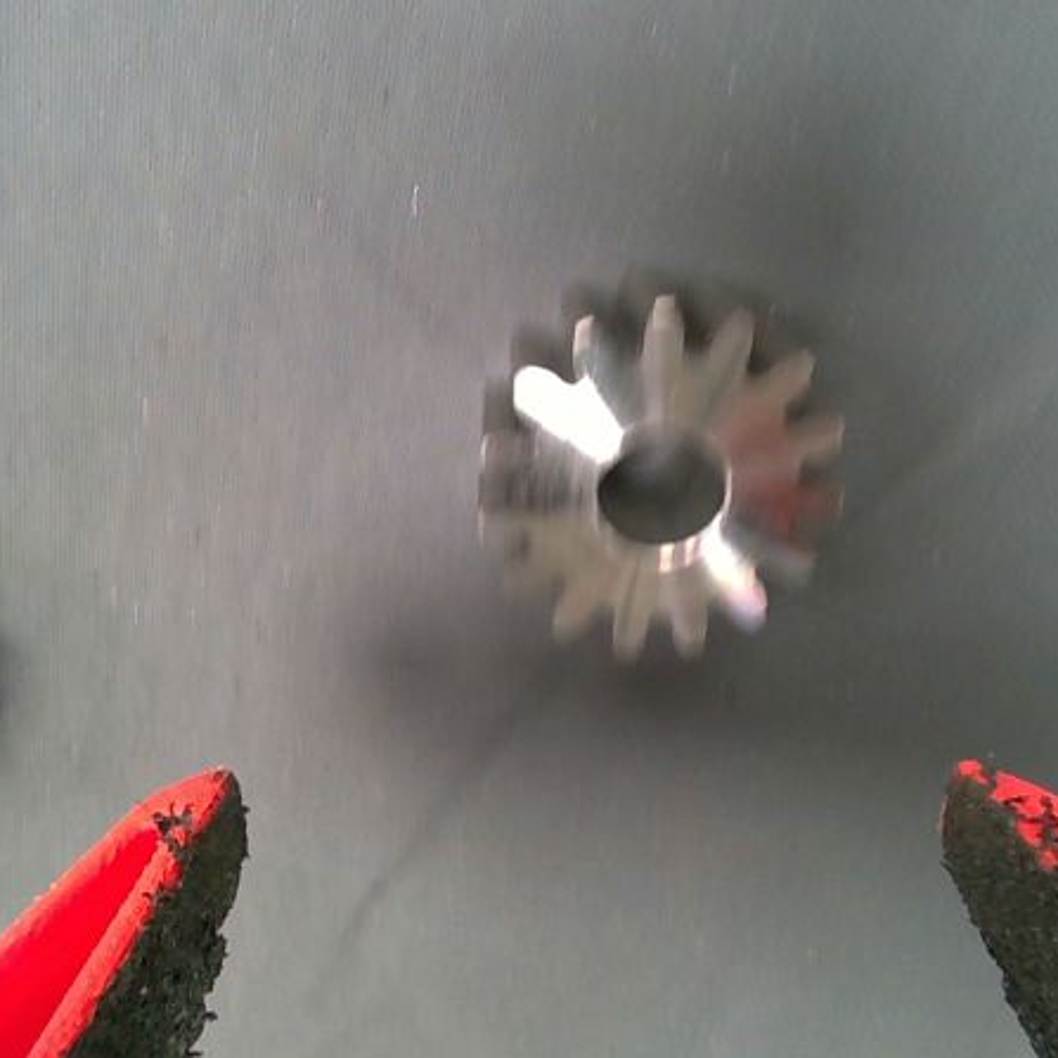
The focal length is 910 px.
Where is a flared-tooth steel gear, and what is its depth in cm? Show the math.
Location: (649, 484)
Edges: (661, 297), (661, 618)
Apparent span = 618 - 297 = 321 px
True span ~ 3.9 cm
Distance from the camera = focal length * true span / apparent span = 910 * 3.9 / 321 = 11.1 cm
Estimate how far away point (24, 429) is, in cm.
12.7
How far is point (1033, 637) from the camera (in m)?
0.147
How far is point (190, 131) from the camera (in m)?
0.112
